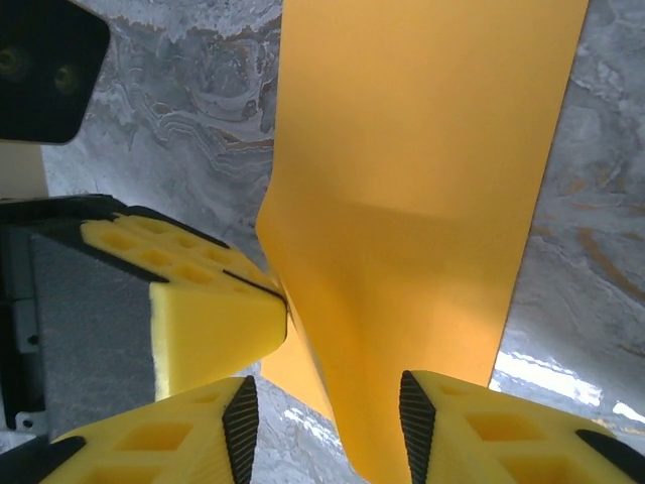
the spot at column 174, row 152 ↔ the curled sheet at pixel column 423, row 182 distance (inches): 5.2
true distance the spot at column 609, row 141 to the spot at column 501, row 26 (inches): 1.5
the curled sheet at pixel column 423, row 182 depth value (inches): 4.7
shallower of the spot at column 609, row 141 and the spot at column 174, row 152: spot at column 609, row 141
